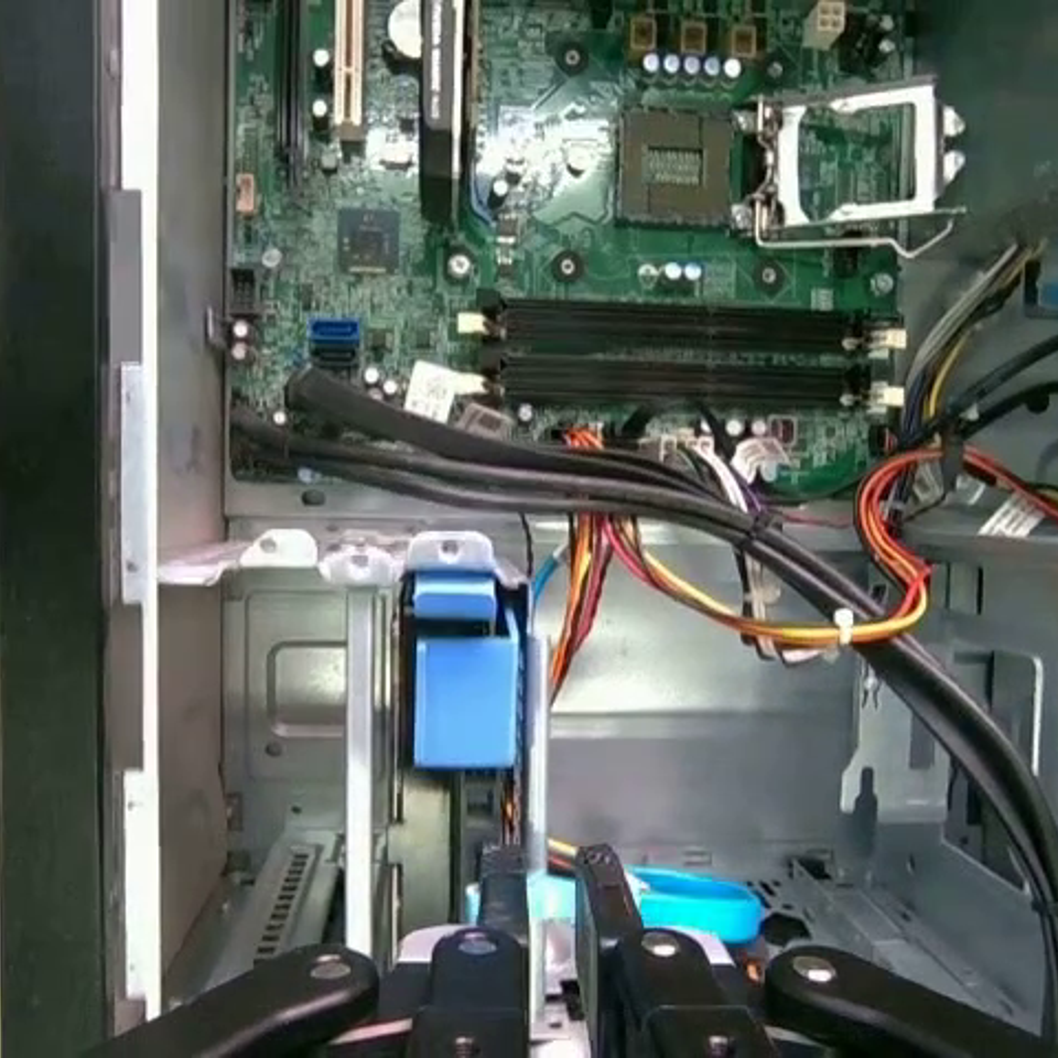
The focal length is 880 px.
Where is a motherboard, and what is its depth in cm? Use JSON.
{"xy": [492, 197], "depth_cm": 30.9}
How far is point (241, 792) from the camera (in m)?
0.330
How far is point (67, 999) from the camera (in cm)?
15.9
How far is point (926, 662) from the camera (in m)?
0.242
